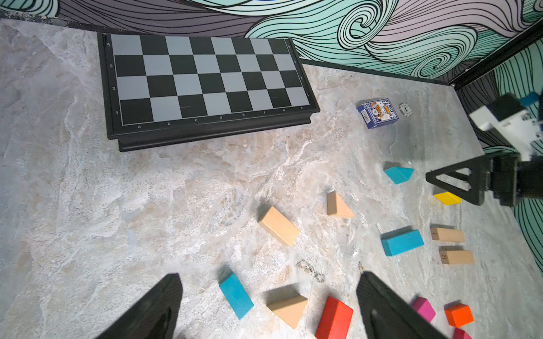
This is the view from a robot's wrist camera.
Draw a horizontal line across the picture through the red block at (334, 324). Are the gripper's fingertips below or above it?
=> In the picture, the gripper's fingertips are above the red block at (334, 324).
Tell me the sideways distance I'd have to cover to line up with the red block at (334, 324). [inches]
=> Looks like 4 in to the right.
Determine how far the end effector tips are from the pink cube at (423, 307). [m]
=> 0.40 m from the fingertips.
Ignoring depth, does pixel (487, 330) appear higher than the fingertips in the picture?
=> No.
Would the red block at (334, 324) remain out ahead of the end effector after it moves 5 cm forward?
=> yes
